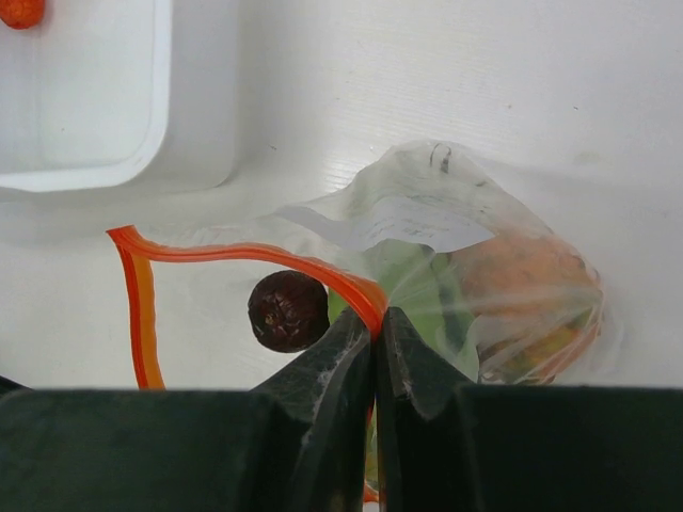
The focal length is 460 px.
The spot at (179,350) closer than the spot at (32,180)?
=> No.
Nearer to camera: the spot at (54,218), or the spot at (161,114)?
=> The spot at (161,114).
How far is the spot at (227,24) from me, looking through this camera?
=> 0.416 meters.
